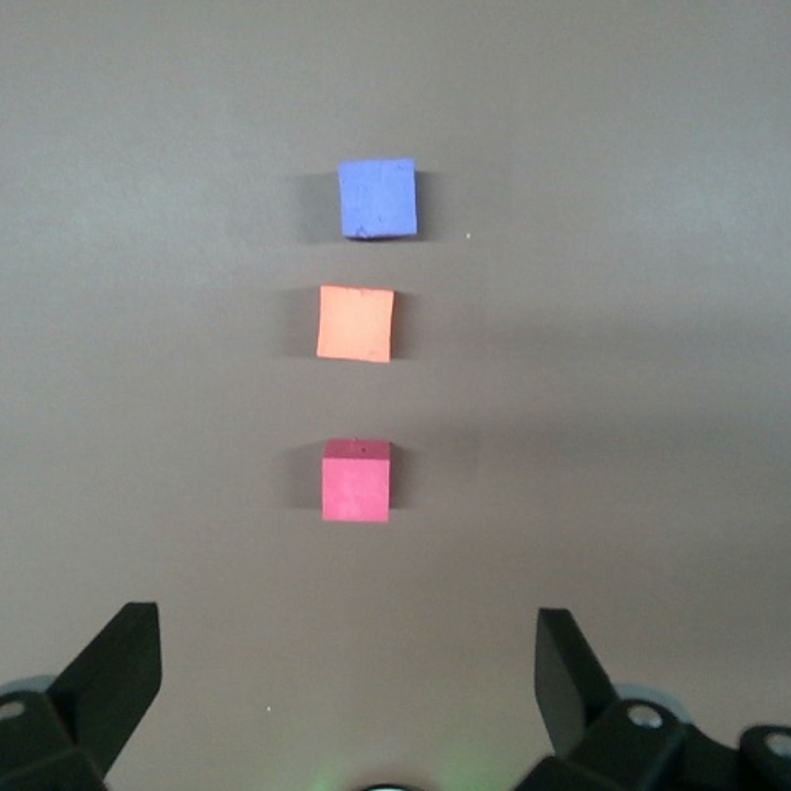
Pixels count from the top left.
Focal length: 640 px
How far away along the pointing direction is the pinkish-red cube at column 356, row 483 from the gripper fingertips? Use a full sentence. Along the tool axis, the pinkish-red cube at column 356, row 483 sits beyond the tool tip by 40.6 centimeters.
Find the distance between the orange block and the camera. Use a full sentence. The distance from the camera to the orange block comes out to 54.0 centimeters.
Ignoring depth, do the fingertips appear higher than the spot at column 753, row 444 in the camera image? No.
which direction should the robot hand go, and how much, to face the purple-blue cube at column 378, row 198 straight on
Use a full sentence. The lateral and vertical move bringing the gripper in line with the purple-blue cube at column 378, row 198 is 0.1 centimeters to the right and 19.6 centimeters up.
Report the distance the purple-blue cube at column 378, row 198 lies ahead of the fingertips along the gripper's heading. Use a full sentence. Only counting the approach direction, the purple-blue cube at column 378, row 198 is forward of the fingertip plane by 37.4 centimeters.
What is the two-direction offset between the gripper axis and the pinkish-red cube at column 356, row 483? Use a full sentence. The sideways and vertical offset from the gripper's axis to the pinkish-red cube at column 356, row 483 is 1.9 centimeters to the left and 4.6 centimeters down.
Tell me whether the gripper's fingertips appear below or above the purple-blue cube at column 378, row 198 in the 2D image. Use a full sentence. The gripper's fingertips appear below the purple-blue cube at column 378, row 198 in the 2D image.
